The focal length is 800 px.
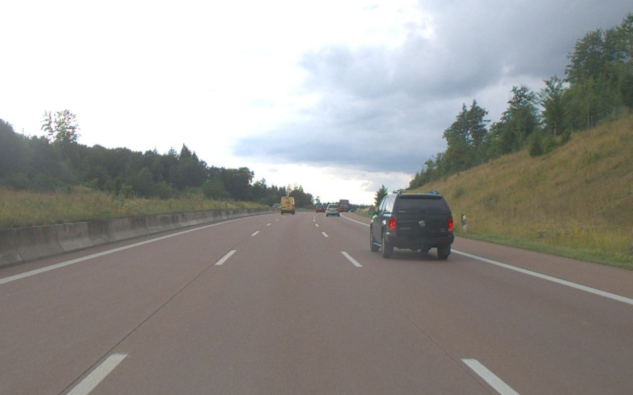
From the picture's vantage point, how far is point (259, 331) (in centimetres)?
948

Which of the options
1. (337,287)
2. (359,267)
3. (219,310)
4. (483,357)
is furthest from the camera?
(359,267)

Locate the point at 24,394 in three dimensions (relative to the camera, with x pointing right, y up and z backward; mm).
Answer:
(-2297, -1476, -6245)

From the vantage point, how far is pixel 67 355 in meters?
7.85

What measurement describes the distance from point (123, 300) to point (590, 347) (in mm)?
6919

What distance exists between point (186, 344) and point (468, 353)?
2.95 m

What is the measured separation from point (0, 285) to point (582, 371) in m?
10.4

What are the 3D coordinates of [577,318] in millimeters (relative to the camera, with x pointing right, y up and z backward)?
(3539, -1569, -10998)

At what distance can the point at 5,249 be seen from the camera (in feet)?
59.8

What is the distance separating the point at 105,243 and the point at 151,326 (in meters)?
18.5

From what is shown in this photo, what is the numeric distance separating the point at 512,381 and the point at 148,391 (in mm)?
3091

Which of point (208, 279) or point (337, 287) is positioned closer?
point (337, 287)

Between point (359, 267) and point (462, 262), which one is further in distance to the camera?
point (462, 262)

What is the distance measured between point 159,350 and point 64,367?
3.84ft

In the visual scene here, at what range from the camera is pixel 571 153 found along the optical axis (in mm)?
60168

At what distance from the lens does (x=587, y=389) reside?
6756 mm

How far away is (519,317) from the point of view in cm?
1109

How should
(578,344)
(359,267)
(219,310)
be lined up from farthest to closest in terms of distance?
1. (359,267)
2. (219,310)
3. (578,344)

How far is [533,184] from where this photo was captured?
57076 mm

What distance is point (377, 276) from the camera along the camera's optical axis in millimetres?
16955

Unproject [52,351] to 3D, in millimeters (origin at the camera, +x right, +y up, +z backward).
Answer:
(-2668, -1483, -8042)

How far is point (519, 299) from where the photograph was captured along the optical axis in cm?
1299
